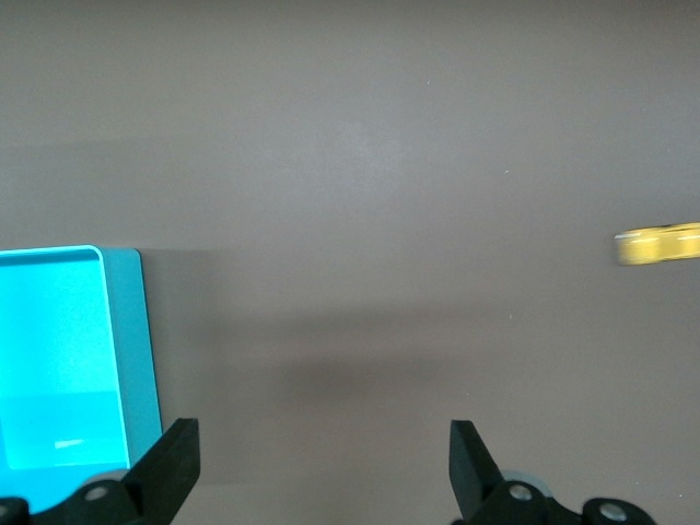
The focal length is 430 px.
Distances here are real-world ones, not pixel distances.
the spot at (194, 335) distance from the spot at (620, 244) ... 570mm
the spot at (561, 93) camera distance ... 521mm
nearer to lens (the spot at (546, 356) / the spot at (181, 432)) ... The spot at (181, 432)
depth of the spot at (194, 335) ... 558mm
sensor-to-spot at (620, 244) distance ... 546mm
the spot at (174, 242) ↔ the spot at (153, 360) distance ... 162mm
